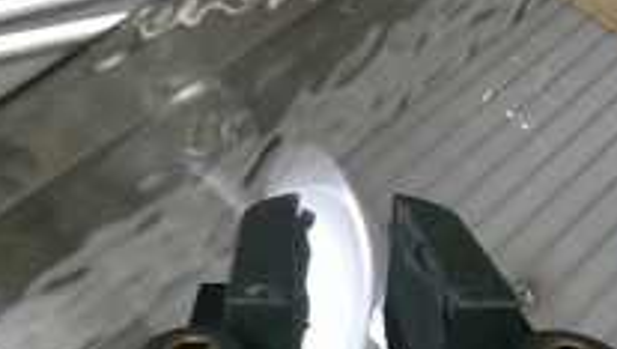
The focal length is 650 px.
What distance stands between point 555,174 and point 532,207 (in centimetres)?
1.6

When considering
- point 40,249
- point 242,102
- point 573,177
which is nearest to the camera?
point 40,249

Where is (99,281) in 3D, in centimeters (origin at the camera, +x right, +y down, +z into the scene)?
(-5.6, 2.9, 16.9)

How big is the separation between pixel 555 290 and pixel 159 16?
5.48 inches

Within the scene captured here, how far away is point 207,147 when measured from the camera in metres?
0.166

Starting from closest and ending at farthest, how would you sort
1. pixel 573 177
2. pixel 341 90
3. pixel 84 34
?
pixel 341 90 < pixel 573 177 < pixel 84 34

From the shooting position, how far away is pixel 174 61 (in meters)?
0.174

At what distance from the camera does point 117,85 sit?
0.541ft

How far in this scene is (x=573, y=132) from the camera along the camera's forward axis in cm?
23.0

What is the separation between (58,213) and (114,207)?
0.016 meters

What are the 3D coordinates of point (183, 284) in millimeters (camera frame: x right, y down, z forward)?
(-39, 35, 200)

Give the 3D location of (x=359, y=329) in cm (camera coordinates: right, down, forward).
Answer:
(1.5, 4.5, 18.8)

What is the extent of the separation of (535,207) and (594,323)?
4.1 centimetres

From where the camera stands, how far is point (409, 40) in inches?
8.11

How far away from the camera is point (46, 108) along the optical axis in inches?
6.05

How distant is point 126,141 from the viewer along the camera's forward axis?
0.141m

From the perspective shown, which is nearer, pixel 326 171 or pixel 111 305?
pixel 111 305

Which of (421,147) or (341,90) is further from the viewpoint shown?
(421,147)

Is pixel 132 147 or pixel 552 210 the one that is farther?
pixel 552 210

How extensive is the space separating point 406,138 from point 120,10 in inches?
5.10

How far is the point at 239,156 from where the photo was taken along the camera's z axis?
180 millimetres

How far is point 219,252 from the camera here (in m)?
0.206

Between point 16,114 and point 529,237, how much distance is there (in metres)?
0.154
